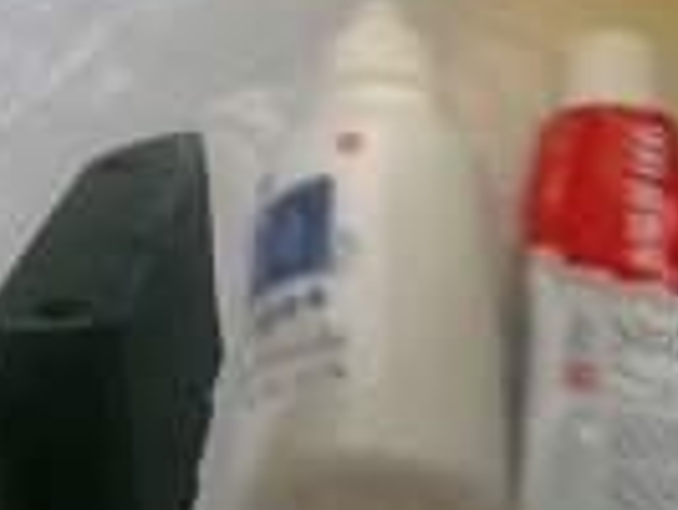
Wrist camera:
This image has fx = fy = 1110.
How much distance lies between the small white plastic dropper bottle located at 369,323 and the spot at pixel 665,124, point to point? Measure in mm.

54 mm

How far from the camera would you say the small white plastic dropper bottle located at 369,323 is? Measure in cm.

12.8 cm

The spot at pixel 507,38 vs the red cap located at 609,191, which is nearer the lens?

the red cap located at 609,191

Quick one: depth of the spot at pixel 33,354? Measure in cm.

7.8 cm

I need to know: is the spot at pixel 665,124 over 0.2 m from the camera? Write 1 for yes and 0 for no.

0

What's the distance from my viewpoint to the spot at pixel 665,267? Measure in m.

0.139 m

